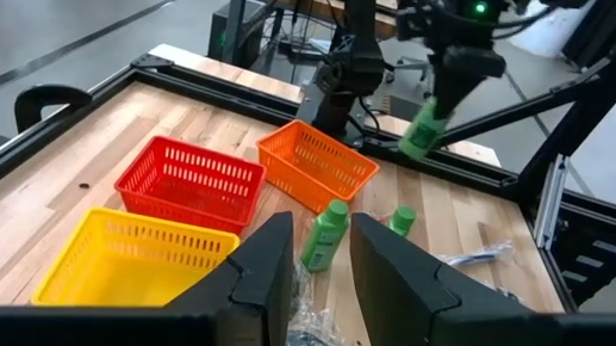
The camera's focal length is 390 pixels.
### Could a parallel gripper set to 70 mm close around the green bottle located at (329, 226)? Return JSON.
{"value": true}

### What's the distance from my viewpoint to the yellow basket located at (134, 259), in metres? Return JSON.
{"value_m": 0.404}

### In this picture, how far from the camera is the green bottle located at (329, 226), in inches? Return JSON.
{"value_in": 16.3}

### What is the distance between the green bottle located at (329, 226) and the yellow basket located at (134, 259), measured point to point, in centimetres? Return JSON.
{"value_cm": 20.9}

